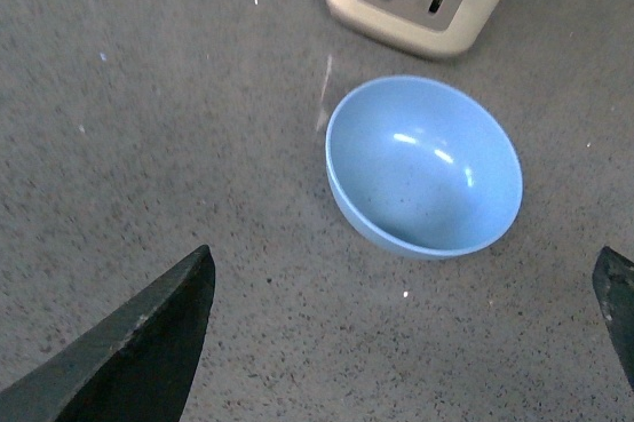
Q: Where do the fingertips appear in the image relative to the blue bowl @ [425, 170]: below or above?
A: Below
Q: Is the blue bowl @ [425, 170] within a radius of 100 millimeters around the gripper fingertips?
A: No
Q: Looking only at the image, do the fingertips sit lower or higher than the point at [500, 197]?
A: Lower
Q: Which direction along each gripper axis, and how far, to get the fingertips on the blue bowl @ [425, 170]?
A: Right: 43 millimeters / down: 110 millimeters / forward: 226 millimeters
